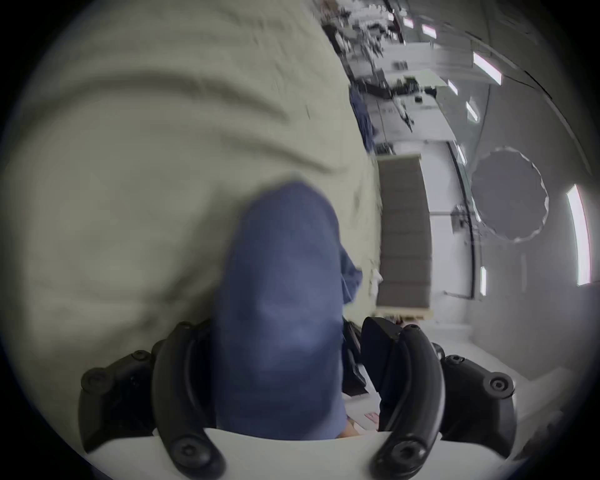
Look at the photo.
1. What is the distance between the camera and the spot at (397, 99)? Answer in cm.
Approximately 164.5 centimetres.
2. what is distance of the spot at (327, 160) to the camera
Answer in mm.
Approximately 235 millimetres.
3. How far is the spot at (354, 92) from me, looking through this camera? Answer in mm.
Approximately 530 millimetres.
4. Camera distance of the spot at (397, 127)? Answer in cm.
Approximately 233.7 centimetres.
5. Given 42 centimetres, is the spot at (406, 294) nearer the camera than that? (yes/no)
No.
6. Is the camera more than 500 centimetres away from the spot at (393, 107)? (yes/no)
No.
